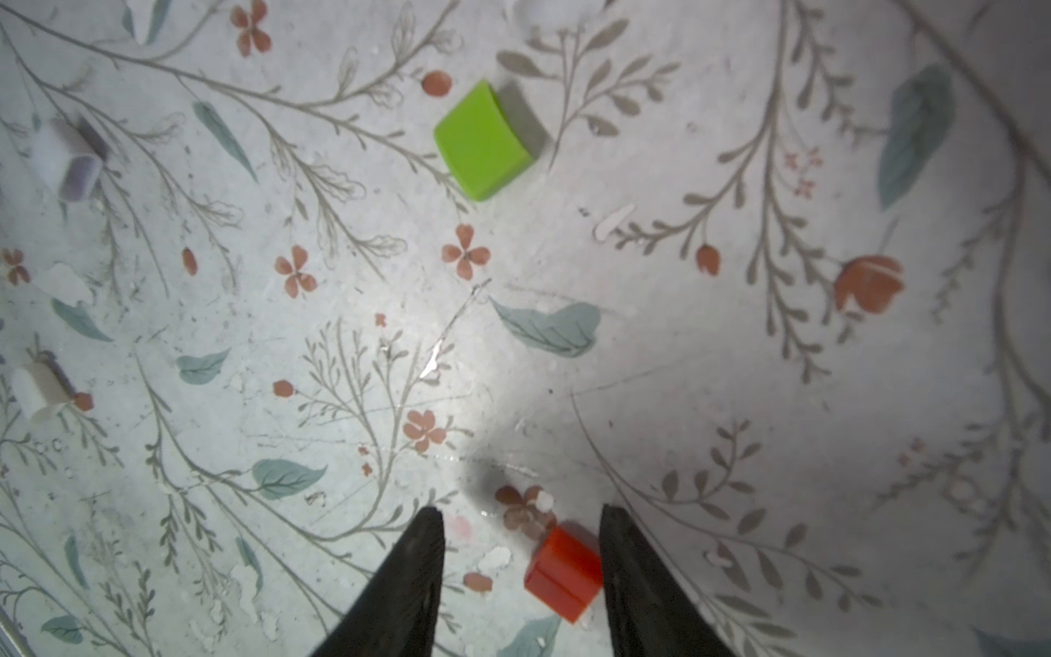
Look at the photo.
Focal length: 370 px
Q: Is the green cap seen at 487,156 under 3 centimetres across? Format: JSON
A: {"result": true}
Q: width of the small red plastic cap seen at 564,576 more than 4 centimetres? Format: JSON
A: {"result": false}
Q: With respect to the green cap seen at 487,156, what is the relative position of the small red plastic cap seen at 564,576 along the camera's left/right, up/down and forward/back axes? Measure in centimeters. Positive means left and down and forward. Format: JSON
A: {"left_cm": -1.9, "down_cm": 9.8, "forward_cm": 1.5}
